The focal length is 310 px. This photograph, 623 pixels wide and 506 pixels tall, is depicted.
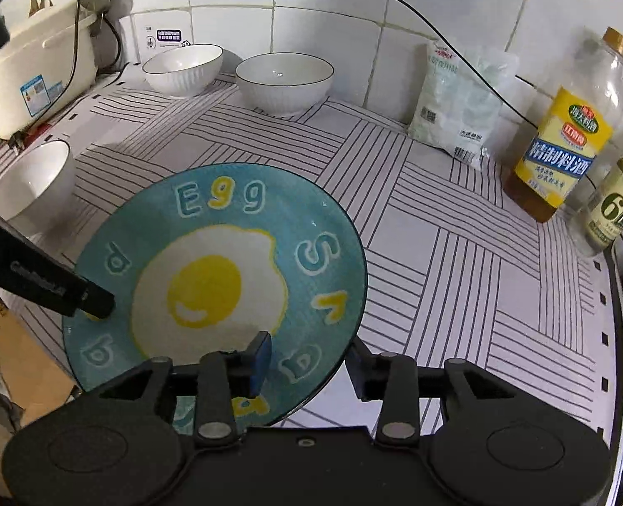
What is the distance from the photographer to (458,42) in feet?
0.863

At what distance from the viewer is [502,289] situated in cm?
24.7

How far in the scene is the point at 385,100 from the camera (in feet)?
1.250

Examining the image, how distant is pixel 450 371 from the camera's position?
8.0 centimetres

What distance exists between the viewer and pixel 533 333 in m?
0.223

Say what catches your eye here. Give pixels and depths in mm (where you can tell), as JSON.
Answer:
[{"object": "white bag", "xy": [456, 103], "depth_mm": 290}, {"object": "yellow-labelled bottle", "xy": [568, 145]}, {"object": "white rice cooker", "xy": [31, 82]}, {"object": "smaller bottle", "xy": [614, 211]}]

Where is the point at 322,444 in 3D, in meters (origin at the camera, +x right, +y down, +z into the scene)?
(0.002, 0.037, 0.053)

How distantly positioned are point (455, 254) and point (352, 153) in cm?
15.4

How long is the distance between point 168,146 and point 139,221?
16.7 cm

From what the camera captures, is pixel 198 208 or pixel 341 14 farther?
pixel 341 14

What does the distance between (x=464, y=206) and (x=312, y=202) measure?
0.196 meters

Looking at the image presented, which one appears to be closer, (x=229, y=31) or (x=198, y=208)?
(x=198, y=208)

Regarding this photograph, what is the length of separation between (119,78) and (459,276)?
2.051 feet

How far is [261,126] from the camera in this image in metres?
0.347

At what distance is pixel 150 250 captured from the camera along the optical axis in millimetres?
193

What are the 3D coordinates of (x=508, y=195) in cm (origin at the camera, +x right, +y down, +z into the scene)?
(24.3, -7.5, 32.7)

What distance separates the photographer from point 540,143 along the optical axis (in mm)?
256

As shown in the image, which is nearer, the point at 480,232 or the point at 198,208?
the point at 198,208
